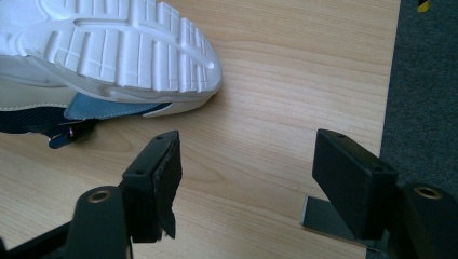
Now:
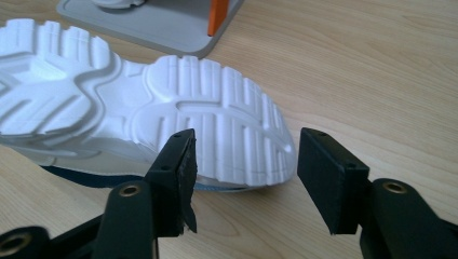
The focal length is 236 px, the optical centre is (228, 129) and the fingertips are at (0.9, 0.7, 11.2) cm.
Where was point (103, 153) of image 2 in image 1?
out of view
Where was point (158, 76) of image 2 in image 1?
out of view
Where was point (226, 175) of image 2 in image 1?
[129, 80]
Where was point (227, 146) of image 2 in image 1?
[133, 57]
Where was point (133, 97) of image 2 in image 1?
[23, 18]
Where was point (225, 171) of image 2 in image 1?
[128, 76]
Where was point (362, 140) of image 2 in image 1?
[292, 57]
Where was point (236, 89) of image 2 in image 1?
[147, 9]
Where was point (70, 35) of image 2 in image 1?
out of view
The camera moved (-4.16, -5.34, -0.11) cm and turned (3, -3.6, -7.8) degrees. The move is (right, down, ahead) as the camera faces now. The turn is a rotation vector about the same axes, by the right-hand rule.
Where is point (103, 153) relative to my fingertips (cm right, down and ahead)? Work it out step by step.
In image 1: out of view, so can't triangulate
Depth ≈ 14.5 cm
Right of the camera = (x − centre x) × depth / focal length = (103 − 228) × 14.5 / 236 = -7.7 cm
Down from the camera = (y − centre y) × depth / focal length = (153 − 129) × 14.5 / 236 = 1.5 cm
From the fingertips = (right, down, depth) − fingertips = (-7.7, 1.5, 14.5) − (0.9, 0.7, 11.2) = (-8.6, 0.8, 3.3) cm
Would closing now pinch that exact spot? no
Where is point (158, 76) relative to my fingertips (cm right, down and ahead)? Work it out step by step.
In image 1: out of view, so can't triangulate
Depth ≈ 16.0 cm
Right of the camera = (x − centre x) × depth / focal length = (158 − 228) × 16.0 / 236 = -4.7 cm
Down from the camera = (y − centre y) × depth / focal length = (76 − 129) × 16.0 / 236 = -3.6 cm
From the fingertips = (right, down, depth) − fingertips = (-4.7, -3.6, 16.0) − (0.9, 0.7, 11.2) = (-5.6, -4.3, 4.8) cm
Would closing now pinch that exact spot? no
